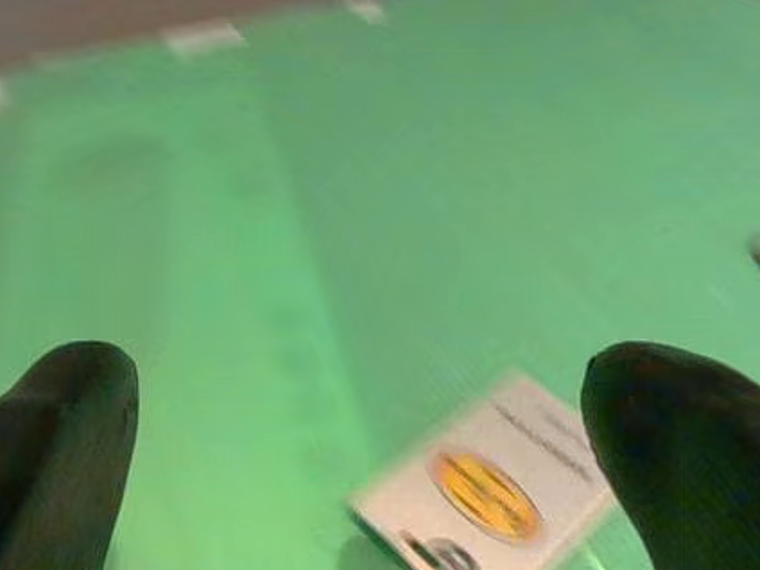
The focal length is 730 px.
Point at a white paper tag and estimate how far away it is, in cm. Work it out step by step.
Position in the image: (492, 499)
Edges: (438, 434), (562, 559)
Size in the image = √((562 - 438)² + (559 - 434)²) = 176 px
Actual size ≈ 5.2 cm
Distance = focal length × actual size / size in the image = 730 × 5.2 / 176 = 21.6 cm
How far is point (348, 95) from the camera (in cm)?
40.7
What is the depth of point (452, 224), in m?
0.323
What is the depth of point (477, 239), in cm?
31.5
